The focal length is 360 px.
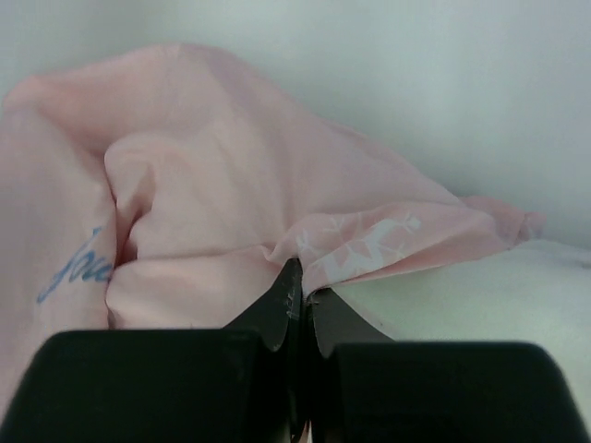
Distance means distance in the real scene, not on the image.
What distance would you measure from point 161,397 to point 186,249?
8.50 inches

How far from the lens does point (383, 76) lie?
12.66 inches

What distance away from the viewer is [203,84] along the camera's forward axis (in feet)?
0.80

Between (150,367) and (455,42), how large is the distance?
1.207ft

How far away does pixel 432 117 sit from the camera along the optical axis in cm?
32.2

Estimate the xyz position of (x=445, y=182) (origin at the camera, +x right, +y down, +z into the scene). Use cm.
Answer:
(13.1, -3.6, 32.5)

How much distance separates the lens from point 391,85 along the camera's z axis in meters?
0.32

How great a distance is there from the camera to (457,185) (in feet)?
1.06

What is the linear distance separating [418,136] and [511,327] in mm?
184

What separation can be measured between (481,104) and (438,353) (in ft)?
1.13

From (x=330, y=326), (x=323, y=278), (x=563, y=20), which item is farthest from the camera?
(x=563, y=20)

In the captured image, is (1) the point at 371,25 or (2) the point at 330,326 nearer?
(2) the point at 330,326

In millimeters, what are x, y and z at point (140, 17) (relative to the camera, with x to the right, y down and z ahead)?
(-145, -186, 325)

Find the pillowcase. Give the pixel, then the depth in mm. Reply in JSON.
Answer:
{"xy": [212, 185], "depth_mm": 239}

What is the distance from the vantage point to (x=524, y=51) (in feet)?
1.04

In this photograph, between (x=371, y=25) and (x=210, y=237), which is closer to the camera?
(x=210, y=237)

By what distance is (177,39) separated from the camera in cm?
32.5

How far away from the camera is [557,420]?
0.03 m
